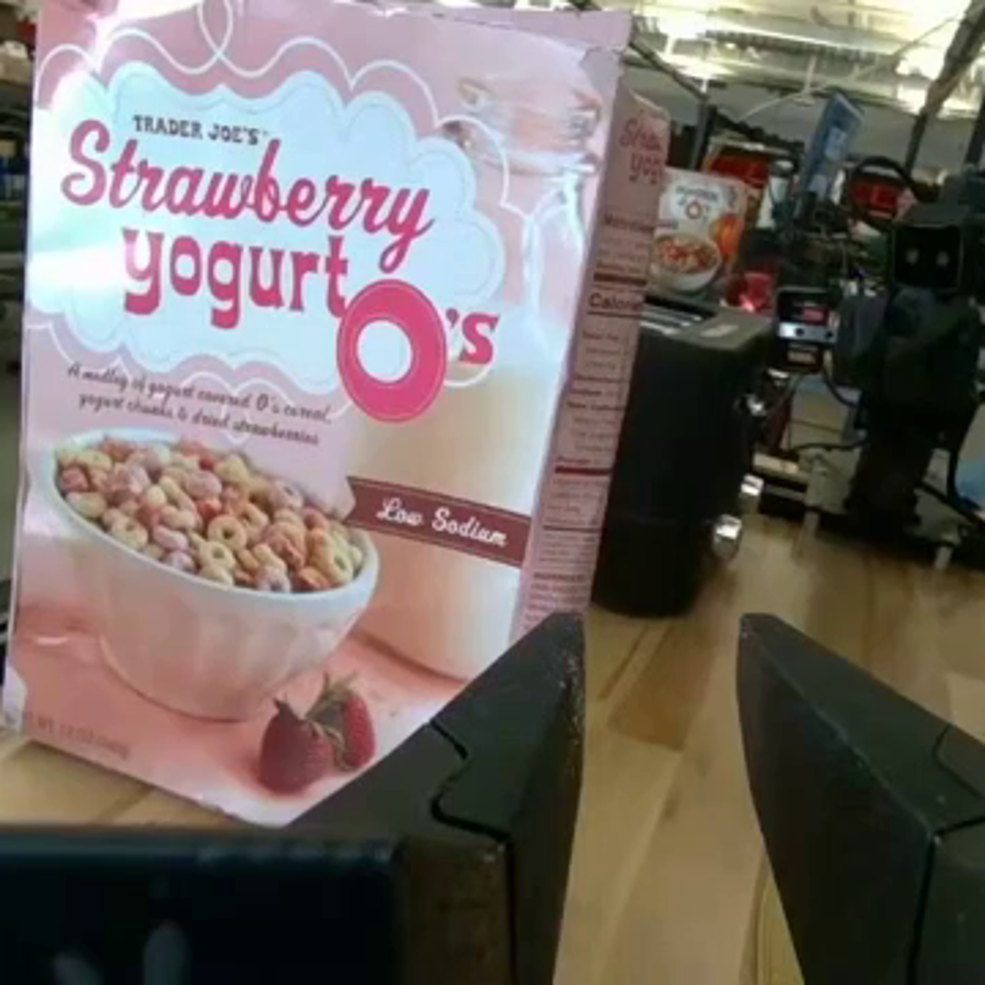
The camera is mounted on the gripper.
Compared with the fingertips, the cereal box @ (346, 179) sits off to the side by 3.3 inches to the left.
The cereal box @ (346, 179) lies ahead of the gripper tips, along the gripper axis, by 7.1 inches.
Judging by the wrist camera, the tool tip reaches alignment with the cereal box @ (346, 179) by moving up.
